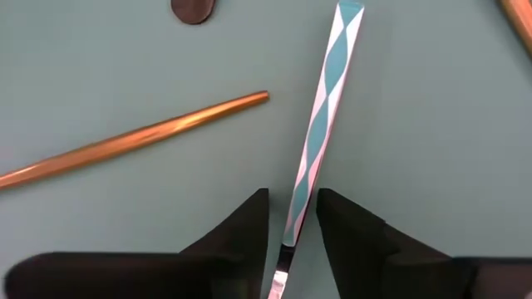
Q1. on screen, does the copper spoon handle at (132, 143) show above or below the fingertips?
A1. above

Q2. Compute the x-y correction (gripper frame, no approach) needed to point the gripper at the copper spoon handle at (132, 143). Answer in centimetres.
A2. left 6.5, up 2.2

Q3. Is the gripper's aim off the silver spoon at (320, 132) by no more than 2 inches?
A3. yes

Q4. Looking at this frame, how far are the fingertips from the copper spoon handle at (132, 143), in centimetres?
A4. 6.9

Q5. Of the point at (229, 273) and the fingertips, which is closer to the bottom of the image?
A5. the point at (229, 273)

